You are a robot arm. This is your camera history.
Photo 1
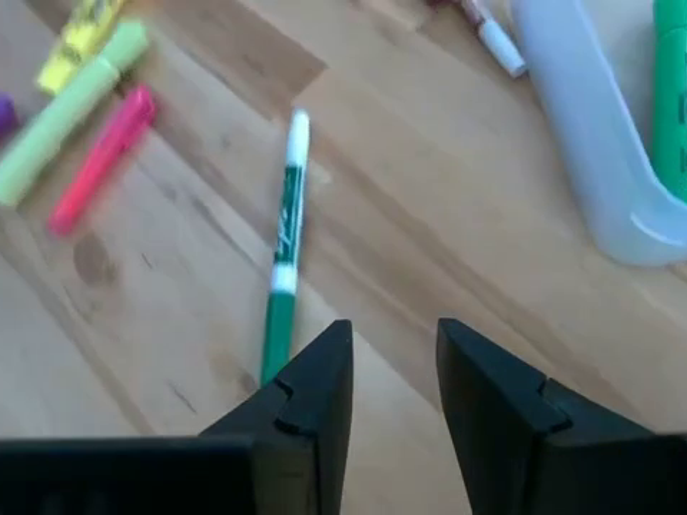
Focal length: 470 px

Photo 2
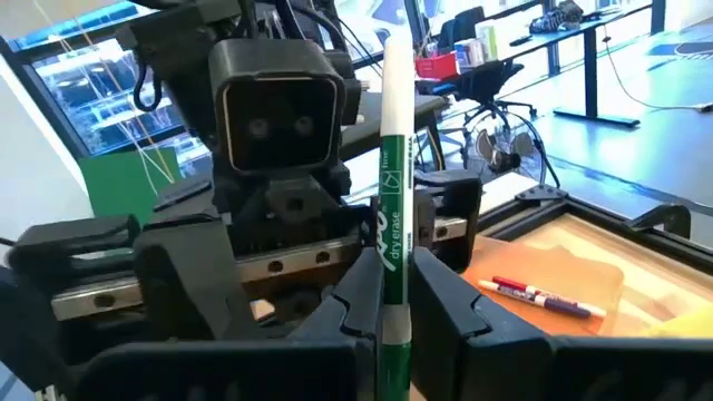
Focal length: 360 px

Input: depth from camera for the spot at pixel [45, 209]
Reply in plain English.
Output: The depth is 256.6 cm.
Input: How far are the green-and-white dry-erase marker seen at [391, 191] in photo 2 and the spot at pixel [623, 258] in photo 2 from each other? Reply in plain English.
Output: Best guess: 50.4 cm.
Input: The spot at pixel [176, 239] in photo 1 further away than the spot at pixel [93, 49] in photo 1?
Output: no
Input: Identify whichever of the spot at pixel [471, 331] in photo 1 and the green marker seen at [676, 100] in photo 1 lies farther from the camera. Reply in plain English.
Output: The green marker seen at [676, 100] in photo 1 is further away.
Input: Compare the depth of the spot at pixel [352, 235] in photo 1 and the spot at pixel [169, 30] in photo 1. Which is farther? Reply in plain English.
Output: Looks like the spot at pixel [169, 30] in photo 1.
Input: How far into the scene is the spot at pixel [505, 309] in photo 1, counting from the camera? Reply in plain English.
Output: Estimated at 18.3 cm.
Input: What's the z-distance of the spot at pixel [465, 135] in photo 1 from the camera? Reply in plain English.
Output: Around 21.3 cm.
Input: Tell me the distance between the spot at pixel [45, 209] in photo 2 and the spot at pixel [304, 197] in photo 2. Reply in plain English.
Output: Best guess: 331.3 cm.
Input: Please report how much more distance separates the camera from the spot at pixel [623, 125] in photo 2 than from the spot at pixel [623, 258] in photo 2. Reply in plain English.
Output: The spot at pixel [623, 125] in photo 2 is farther by 227.2 cm.
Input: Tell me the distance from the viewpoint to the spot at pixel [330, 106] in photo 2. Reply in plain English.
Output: The spot at pixel [330, 106] in photo 2 sits about 14.5 cm away.
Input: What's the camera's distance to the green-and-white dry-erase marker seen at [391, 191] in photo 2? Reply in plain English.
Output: Depth: 9.5 cm.
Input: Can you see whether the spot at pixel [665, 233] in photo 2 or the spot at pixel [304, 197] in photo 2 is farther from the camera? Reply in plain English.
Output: Farther: the spot at pixel [665, 233] in photo 2
